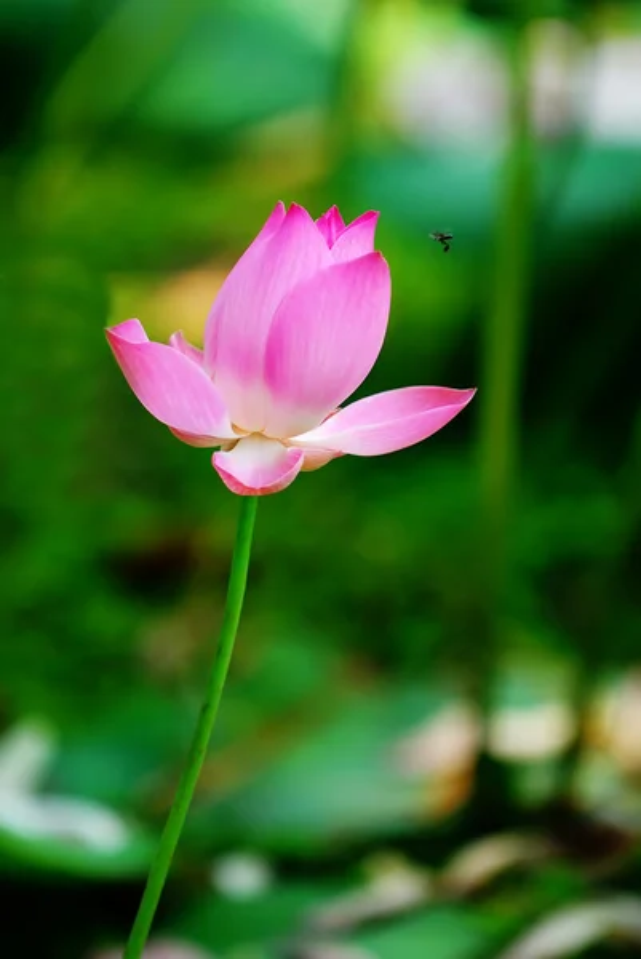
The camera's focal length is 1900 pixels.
Is the pointed petal tip at (387, 421) less than 2 m out from the lens?
yes
What is the distance between the camera and the pink lotus flower? Roughly is fine. Tell me briefly.
The camera is 0.86 m from the pink lotus flower.
Tell me how far into the scene pixel (339, 333) sits, measured from the camera. Roughly is fine. Tell me briefly.
I'd say 0.85 m.
How far apart are the pink lotus flower at (286, 360) and the pink petal at (258, 309) in real space, point to point? Roughly is fine. Tell me briefly.
It's about 0.03 m.
Using depth, how far is pixel (357, 362) from the pointed petal tip at (387, 421)? Roughly is fine. Tell me briefly.
~0.03 m
distance pixel (339, 333) and pixel (230, 339)
Roughly is fine. Tell me briefly.
Around 0.06 m.
How far from the camera would you say the pink petal at (258, 309) is? Roughly is fine. Tell me briefly.
Its depth is about 0.88 m.
Find the distance between pixel (357, 362) and the camera. Roughly is fine. Tell me briefly.
About 0.86 m.
